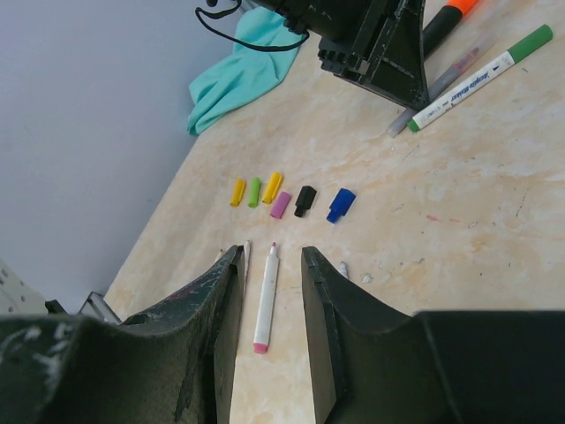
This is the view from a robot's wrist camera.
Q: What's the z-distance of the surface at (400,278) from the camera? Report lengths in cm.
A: Approx. 25.3 cm.
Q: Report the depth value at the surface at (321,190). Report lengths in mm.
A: Approx. 363 mm.
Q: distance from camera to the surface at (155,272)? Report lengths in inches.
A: Approx. 20.9 in.
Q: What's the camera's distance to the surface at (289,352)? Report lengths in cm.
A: Approx. 28.6 cm.
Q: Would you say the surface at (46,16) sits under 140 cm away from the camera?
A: Yes.
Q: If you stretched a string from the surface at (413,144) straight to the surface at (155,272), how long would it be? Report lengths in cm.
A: Approx. 41.1 cm.
